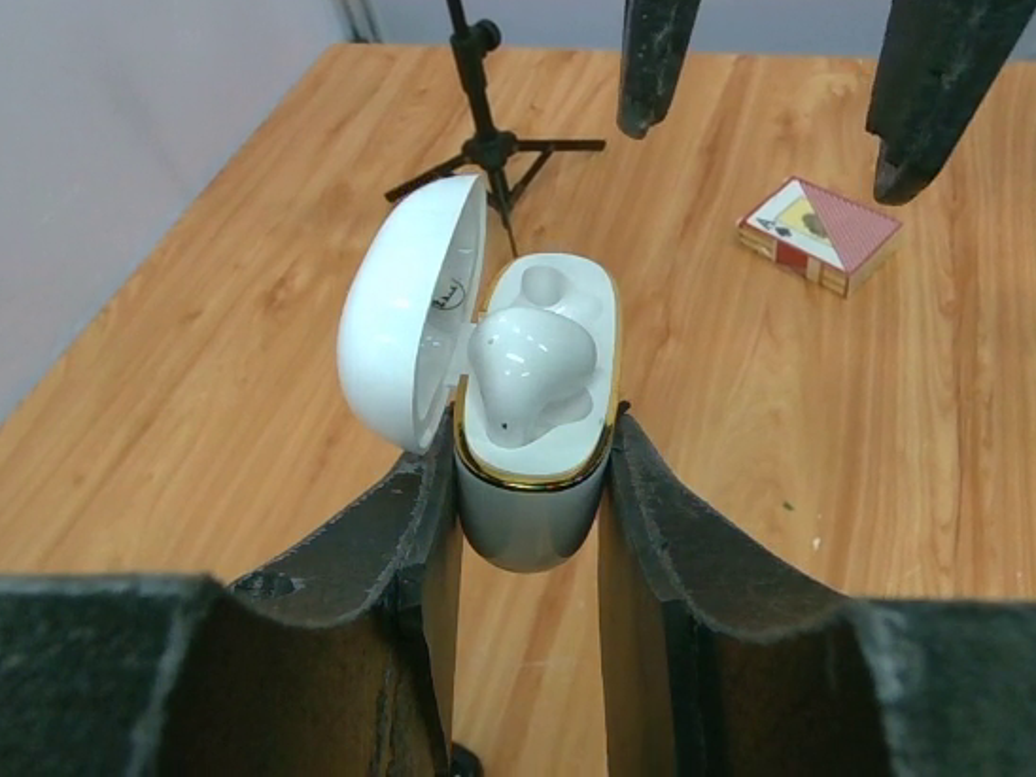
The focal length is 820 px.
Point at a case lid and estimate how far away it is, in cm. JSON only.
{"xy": [414, 286], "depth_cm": 11.0}
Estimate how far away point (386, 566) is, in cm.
8.2
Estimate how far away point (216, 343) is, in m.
0.614
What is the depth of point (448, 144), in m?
0.739
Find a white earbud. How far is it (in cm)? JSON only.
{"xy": [532, 350], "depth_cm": 10.9}
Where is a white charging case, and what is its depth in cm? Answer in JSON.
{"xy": [526, 484], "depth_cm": 10.7}
